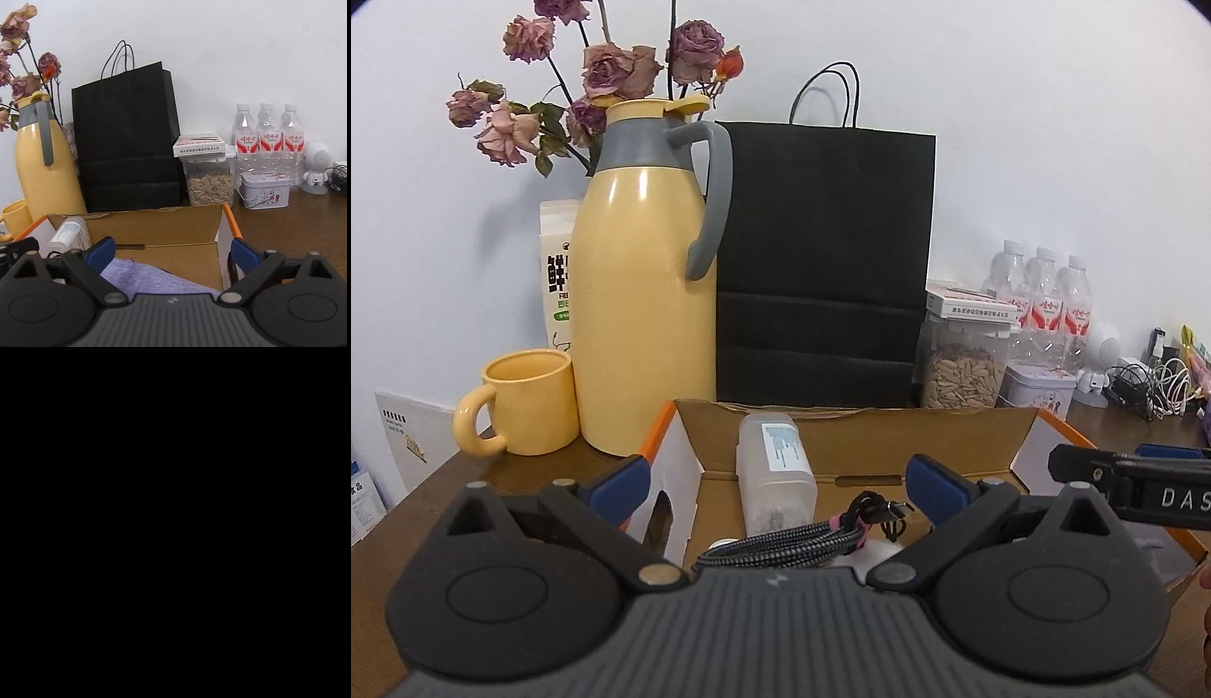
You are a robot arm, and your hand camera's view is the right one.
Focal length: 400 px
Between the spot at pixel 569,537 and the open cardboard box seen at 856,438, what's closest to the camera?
The nearer one is the spot at pixel 569,537.
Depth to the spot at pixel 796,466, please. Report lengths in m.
About 0.234 m.
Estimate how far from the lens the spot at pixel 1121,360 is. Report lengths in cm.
The camera is 51.1 cm from the spot at pixel 1121,360.
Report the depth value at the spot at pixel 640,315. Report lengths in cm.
Its depth is about 30.2 cm.
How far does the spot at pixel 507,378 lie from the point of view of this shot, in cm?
I'd estimate 34.1 cm.
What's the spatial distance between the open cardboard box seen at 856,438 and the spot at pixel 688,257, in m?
Somewhere around 0.194 m.
